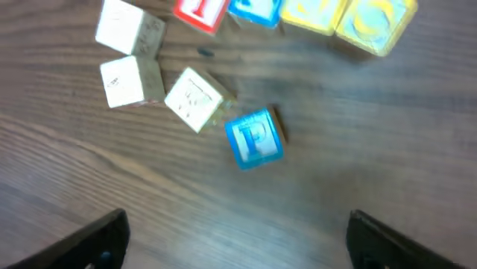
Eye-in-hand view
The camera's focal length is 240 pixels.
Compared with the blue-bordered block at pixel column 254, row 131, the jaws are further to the left in the image.
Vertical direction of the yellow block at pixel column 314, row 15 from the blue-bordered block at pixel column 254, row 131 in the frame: up
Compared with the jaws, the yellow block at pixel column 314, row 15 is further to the right in the image.
